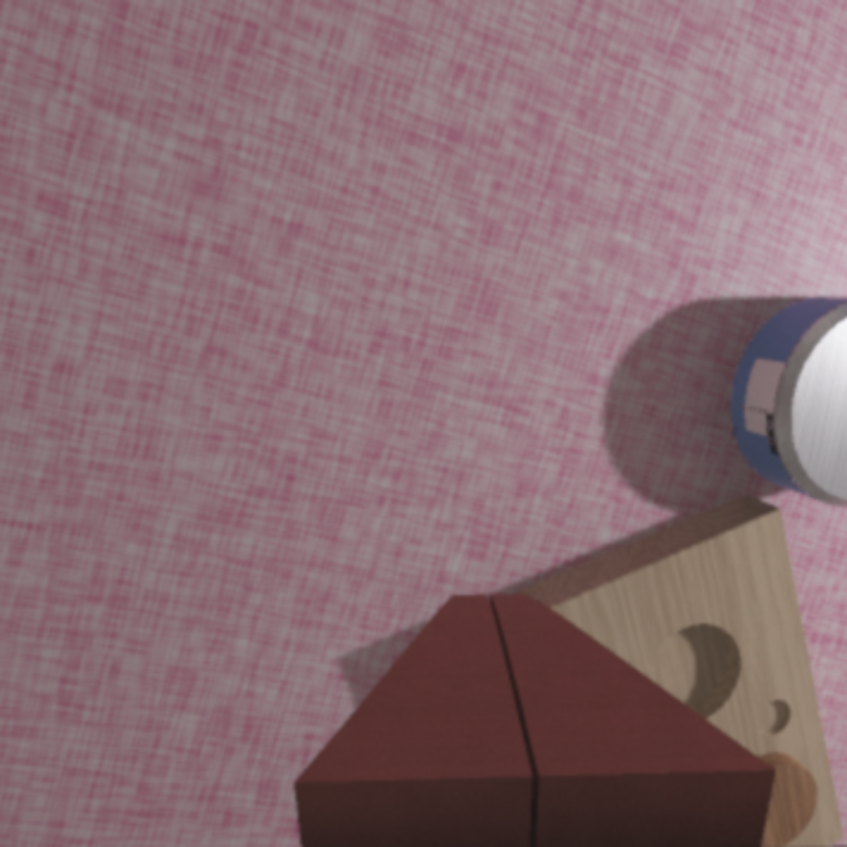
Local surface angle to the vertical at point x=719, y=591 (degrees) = 90
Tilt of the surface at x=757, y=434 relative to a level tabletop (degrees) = 90
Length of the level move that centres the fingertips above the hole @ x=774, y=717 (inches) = 9
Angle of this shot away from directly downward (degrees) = 18
